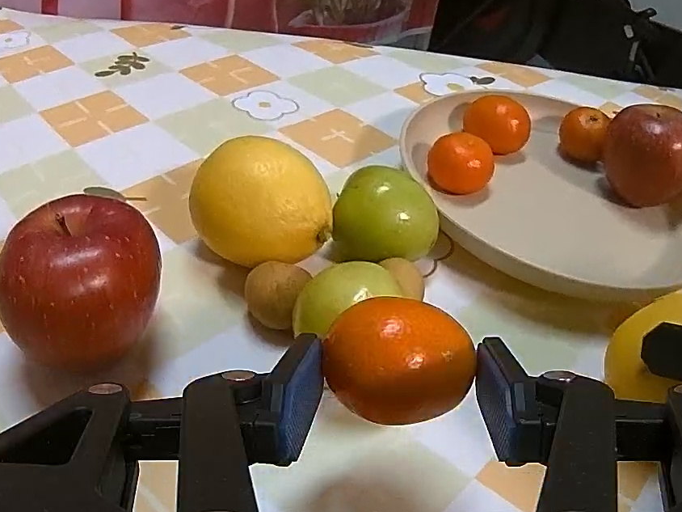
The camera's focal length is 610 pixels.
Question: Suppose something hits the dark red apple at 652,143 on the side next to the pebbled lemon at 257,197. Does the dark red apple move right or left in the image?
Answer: right

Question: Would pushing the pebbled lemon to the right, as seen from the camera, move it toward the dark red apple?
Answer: yes

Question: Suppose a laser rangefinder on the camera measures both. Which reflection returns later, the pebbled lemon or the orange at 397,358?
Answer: the pebbled lemon

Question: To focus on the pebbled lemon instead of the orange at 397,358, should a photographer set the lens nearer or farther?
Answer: farther

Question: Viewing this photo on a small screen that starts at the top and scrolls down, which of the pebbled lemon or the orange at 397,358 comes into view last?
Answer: the orange

